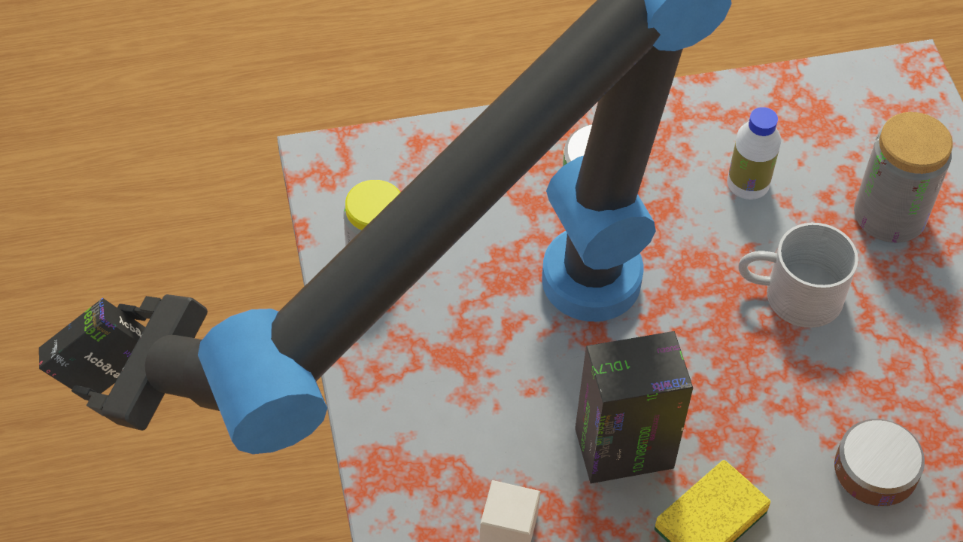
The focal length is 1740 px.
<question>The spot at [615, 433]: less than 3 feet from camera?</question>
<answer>no</answer>
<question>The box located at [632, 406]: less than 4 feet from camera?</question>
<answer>no</answer>
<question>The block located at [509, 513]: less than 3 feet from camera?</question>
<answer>no</answer>
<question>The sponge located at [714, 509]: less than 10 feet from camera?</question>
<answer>yes</answer>
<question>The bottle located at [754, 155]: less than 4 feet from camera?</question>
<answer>no</answer>
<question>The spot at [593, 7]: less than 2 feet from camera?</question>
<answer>no</answer>
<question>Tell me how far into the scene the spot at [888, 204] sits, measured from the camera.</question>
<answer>6.2 feet</answer>
